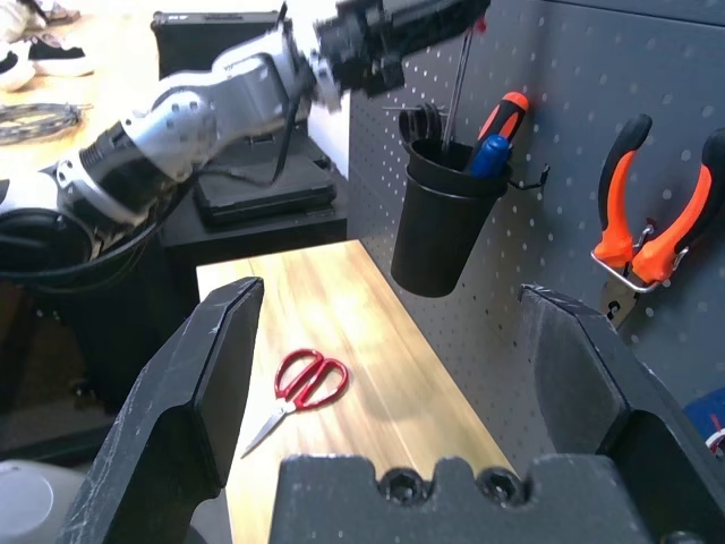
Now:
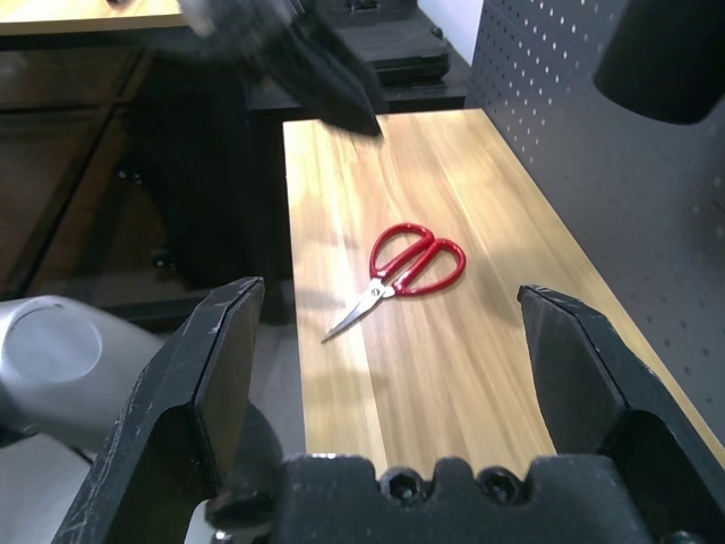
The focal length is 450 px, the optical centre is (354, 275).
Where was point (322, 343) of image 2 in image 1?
[241, 459]
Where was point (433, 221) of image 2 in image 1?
[322, 343]
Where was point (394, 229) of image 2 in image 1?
[293, 354]
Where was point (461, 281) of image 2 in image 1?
[346, 391]
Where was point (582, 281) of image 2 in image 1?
[435, 378]
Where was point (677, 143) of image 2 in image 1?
[467, 284]
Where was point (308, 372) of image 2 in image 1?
[232, 487]
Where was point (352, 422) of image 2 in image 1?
[267, 520]
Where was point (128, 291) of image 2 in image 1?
[43, 426]
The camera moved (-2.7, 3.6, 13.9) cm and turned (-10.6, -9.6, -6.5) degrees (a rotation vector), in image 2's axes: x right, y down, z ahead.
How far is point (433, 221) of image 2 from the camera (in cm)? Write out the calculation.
Match in image 1: (322, 343)
Lens distortion: small
Corrected for the turn = (322, 343) rotated by (10.6, 9.6, 6.5) degrees = (395, 260)
Shift in y = 260 - 221 = 39 px
Pixels from centre = 260 - 275 = -15 px
Depth = (focal length * move down - pixels from centre * move ahead) / shift = (450 * 3.6 - (-15) * 13.9) / 39 = (1620 - (-208.5)) / 39 = 1828.5 / 39 = 46.9 cm
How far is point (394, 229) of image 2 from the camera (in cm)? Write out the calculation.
Match in image 1: (293, 354)
Lens distortion: small
Corrected for the turn = (293, 354) rotated by (10.6, 9.6, 6.5) degrees = (365, 267)
Shift in y = 267 - 229 = 38 px
Pixels from centre = 267 - 275 = -8 px
Depth = (focal length * move down - pixels from centre * move ahead) / shift = (450 * 3.6 - (-8) * 13.9) / 38 = (1620 - (-111.2)) / 38 = 1731.2 / 38 = 45.6 cm
